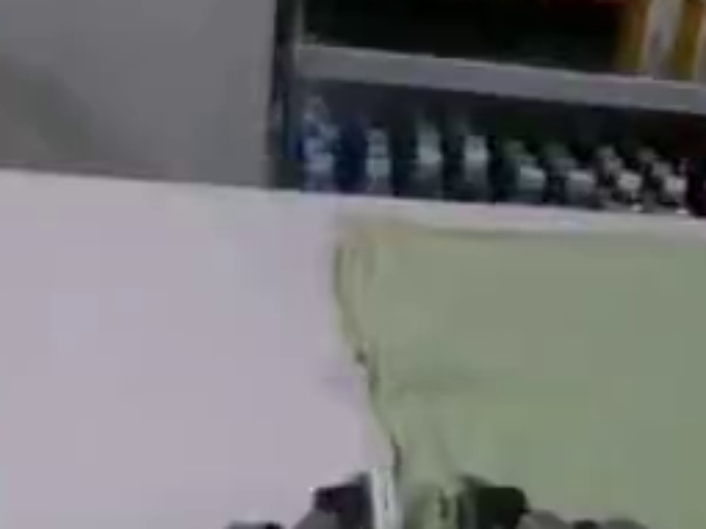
- distance camera the spot at (x=286, y=217)
Use millimetres. A rough figure will do. Leave out the unit.
= 476
- Distance between the spot at (x=267, y=358) and the spot at (x=546, y=242) please
Use millimetres. A rough figure will do. Leave out the unit.
= 192
- What distance separates the spot at (x=383, y=328) from the camera? Use millimetres. A rough figure will do. Leave out the unit.
= 376
- Work out how far the spot at (x=444, y=150) is from the camera's viewpoint. Use millimetres. A rough figure will do. Leave out the unit.
= 1319
- How far off is the spot at (x=267, y=358) from whoever took this picture? Use millimetres. A rough figure will do. Leave out the unit.
= 345
- Measure how far the spot at (x=6, y=31) and the spot at (x=286, y=217) are from each other. Use millimetres. A rough figure will do. Leave out the unit.
= 1468
- Could you tell me how far apart the spot at (x=685, y=516) and the spot at (x=444, y=150) really are? Use millimetres. A rough figure will do. Leave out the unit.
= 1066
